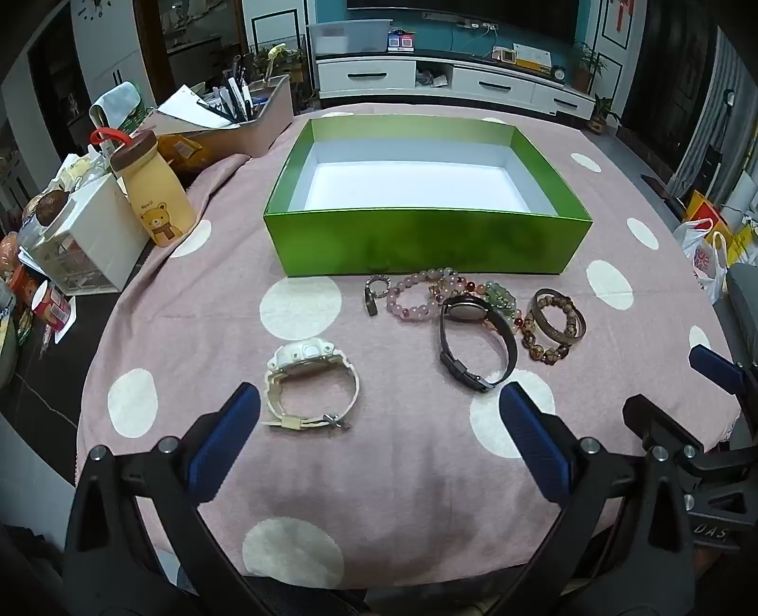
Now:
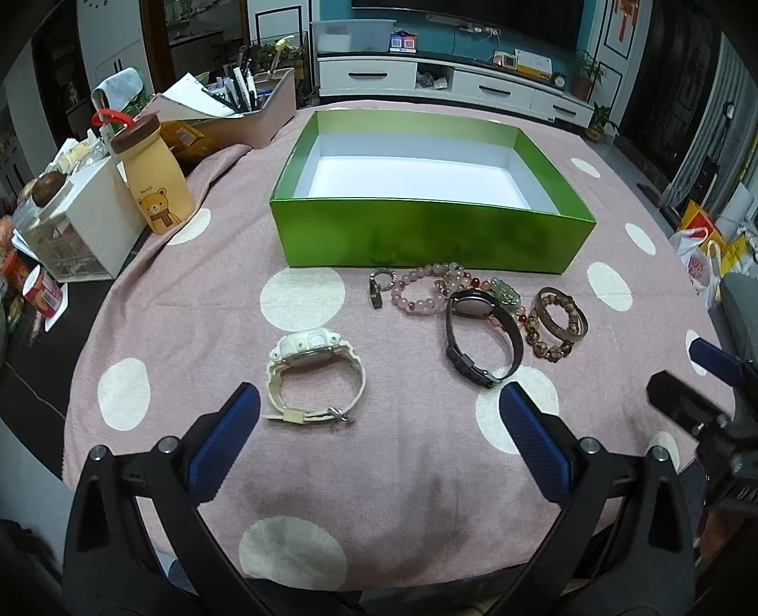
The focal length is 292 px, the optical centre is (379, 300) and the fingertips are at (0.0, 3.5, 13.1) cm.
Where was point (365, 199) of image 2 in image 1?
[357, 211]
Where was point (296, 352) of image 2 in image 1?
[291, 361]
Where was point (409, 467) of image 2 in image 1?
[402, 472]
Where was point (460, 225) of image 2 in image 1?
[454, 231]
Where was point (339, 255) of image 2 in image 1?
[335, 264]
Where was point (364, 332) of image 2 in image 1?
[359, 340]
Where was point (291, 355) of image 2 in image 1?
[287, 365]
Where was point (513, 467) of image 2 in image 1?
[508, 471]
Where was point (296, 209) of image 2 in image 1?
[291, 222]
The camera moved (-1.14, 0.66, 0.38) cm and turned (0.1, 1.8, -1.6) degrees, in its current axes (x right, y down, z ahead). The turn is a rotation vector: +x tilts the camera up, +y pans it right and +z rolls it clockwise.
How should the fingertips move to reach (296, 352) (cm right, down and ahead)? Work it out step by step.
Same point in image 1: (291, 361)
Lens distortion: small
Without the rotation = (291, 361) rotated by (-0.1, -1.8, 1.6) degrees = (279, 360)
Shift in x = 279 − 296 = -17 px
Pixels from centre = 279 − 379 = -100 px
Depth = (focal length × move right − pixels from centre × move ahead) ÷ shift = (292 × (-1.14) − (-100) × 0.38) ÷ (-17) = (-332.88 − (-38)) ÷ (-17) = -294.88 ÷ (-17) = 17.3 cm
Right of the camera ≈ -5.1 cm
Down from the camera ≈ 3.2 cm
From the fingertips = (right, down, depth) − fingertips = (-5.1, 3.2, 17.3) − (0.0, 3.5, 13.1) = (-5.1, -0.3, 4.2) cm
Between the fingers? no
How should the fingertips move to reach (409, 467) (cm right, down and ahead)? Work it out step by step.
Same point in image 1: (402, 472)
Lens distortion: large, but it has little effect on this depth
Without the rotation = (402, 472) rotated by (-0.1, -1.8, 1.6) degrees = (388, 473)
Shift in x = 388 − 409 = -21 px
Pixels from centre = 388 − 379 = 9 px
Depth = (focal length × move right − pixels from centre × move ahead) ÷ shift = (292 × (-1.14) − 9 × 0.38) ÷ (-21) = (-332.88 − 3.42) ÷ (-21) = -336.3 ÷ (-21) = 16.0 cm
Right of the camera ≈ 1.9 cm
Down from the camera ≈ 10.4 cm
From the fingertips = (right, down, depth) − fingertips = (1.9, 10.4, 16.0) − (0.0, 3.5, 13.1) = (1.9, 6.9, 2.9) cm
Between the fingers? no
